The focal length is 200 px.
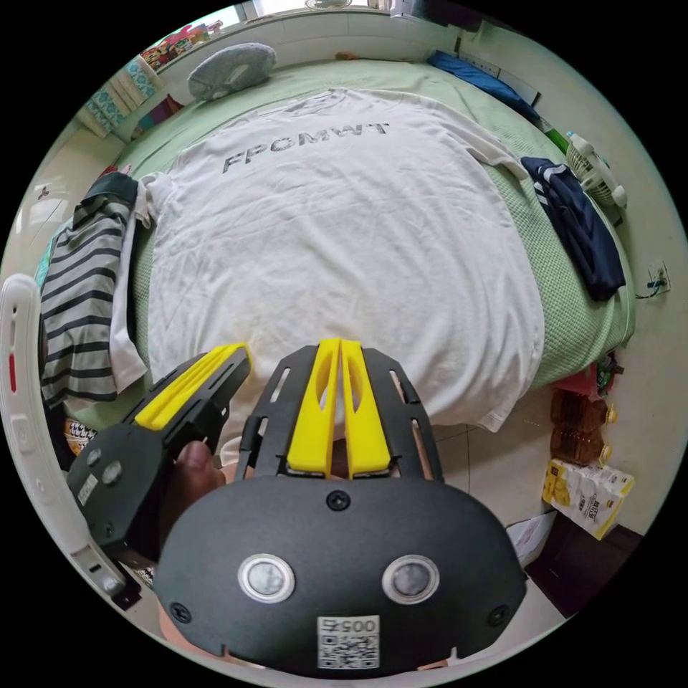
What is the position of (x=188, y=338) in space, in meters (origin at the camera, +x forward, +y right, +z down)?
(0.227, -0.210, -0.015)

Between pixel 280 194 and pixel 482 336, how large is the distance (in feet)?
1.022

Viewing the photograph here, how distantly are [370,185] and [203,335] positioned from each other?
28.9cm

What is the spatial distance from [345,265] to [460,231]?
14.6cm

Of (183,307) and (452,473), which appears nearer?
(183,307)

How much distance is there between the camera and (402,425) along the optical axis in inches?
2.78

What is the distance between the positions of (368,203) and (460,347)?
7.76 inches

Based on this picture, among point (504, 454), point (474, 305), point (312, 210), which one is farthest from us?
point (504, 454)

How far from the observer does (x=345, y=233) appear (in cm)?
20.9

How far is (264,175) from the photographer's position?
22.7cm

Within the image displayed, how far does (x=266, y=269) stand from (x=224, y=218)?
5.00 inches

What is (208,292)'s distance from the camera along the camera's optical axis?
0.226m

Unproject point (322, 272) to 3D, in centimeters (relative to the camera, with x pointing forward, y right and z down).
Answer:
(21.0, -2.3, -8.4)

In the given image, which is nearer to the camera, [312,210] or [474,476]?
[312,210]

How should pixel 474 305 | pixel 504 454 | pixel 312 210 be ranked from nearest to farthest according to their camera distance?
pixel 474 305 < pixel 312 210 < pixel 504 454

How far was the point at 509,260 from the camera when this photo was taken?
18.4 centimetres

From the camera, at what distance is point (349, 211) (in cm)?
20.9

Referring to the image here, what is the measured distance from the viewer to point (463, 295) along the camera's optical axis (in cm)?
18.9

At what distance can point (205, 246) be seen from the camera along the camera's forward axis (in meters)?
0.229

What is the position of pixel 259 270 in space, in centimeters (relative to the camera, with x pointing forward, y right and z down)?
(21.9, -10.0, -9.5)

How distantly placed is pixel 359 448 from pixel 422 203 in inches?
10.50

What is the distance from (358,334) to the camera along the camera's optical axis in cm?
20.3

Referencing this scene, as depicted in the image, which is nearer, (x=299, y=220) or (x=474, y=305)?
(x=474, y=305)
